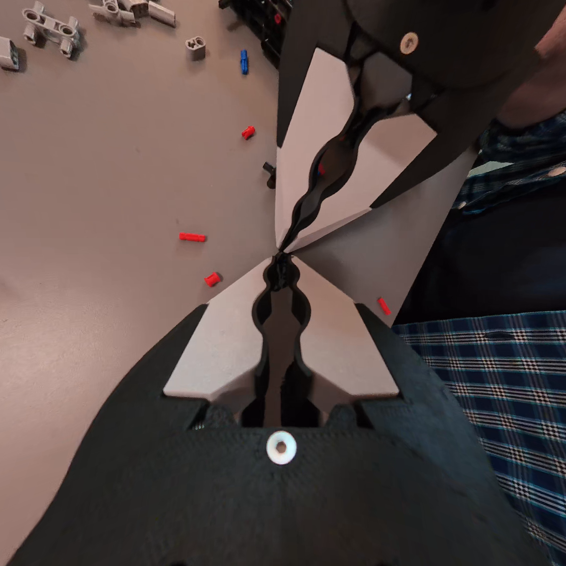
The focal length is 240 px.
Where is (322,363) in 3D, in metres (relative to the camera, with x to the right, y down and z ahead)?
(0.012, 0.024, 0.071)

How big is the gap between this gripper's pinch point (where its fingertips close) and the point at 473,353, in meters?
0.17

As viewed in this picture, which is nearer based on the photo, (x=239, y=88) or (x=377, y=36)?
(x=377, y=36)

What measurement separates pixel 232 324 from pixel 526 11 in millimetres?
139

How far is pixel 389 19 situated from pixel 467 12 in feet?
0.08

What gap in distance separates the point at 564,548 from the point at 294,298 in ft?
0.71

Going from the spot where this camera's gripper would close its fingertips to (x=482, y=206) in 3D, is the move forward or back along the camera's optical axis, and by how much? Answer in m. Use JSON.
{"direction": "forward", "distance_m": 0.091}

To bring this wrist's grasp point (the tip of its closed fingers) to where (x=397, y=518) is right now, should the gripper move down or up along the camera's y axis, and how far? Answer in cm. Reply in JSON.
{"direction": "down", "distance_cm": 5.5}

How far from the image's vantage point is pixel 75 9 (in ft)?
0.49

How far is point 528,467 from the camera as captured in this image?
156 mm

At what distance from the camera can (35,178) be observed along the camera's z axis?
0.13 metres

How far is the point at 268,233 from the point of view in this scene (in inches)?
6.93

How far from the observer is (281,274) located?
16.5 cm

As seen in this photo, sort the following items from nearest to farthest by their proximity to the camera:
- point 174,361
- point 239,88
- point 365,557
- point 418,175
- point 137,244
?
point 365,557
point 174,361
point 418,175
point 137,244
point 239,88

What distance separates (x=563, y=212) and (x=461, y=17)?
0.20 metres

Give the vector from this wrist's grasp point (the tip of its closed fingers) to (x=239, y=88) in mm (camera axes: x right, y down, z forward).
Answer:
(-34, -134, 31)

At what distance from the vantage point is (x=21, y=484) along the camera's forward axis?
0.11 meters

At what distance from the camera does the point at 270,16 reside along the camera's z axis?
177 millimetres

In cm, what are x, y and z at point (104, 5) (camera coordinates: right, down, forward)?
(-11.1, -17.2, 14.7)

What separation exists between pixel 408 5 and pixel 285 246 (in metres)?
0.12

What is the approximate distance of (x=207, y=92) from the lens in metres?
0.17

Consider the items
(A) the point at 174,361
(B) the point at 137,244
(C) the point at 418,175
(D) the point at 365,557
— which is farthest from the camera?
(B) the point at 137,244

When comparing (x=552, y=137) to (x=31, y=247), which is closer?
(x=31, y=247)

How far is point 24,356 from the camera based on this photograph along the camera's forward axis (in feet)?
0.39

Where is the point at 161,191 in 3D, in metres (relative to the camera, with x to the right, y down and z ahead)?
(-0.078, -0.059, 0.153)

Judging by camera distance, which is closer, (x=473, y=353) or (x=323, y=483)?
(x=323, y=483)

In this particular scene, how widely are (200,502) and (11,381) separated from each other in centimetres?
14.0
